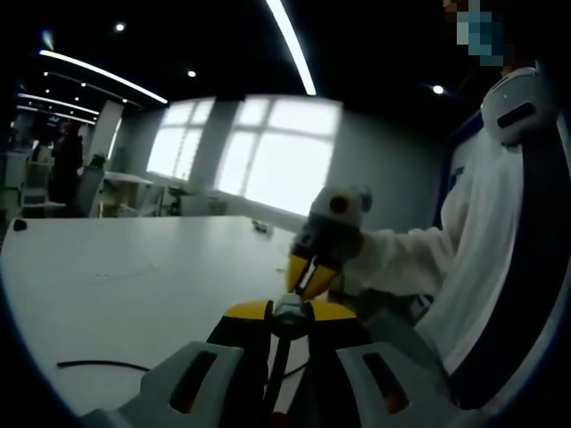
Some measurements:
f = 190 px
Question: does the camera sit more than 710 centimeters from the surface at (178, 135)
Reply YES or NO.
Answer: NO

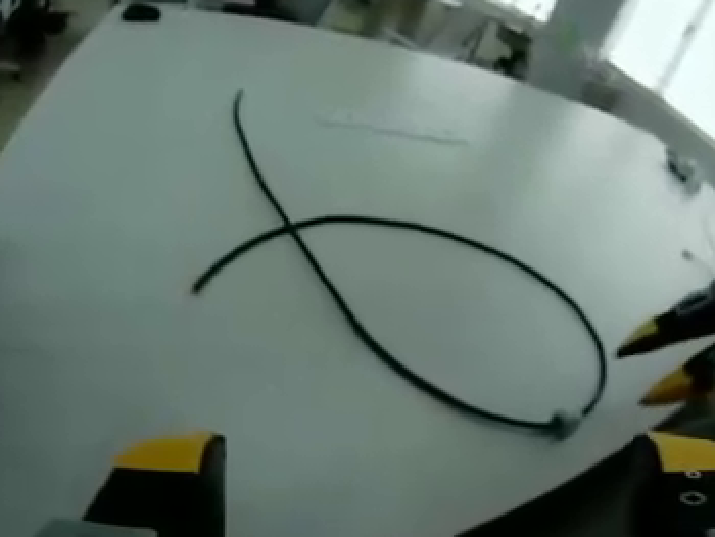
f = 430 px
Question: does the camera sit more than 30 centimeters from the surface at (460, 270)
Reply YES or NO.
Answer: YES

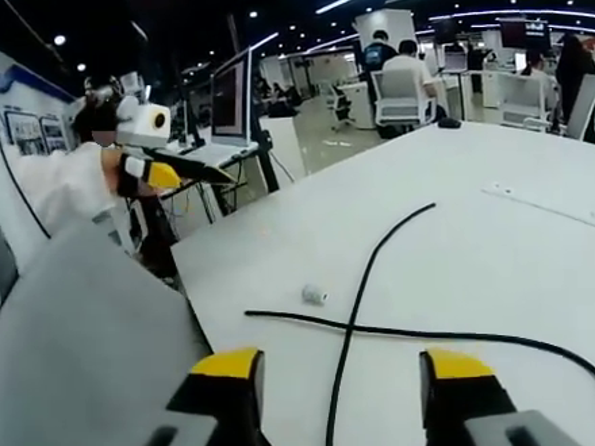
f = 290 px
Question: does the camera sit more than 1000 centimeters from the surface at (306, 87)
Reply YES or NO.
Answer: NO

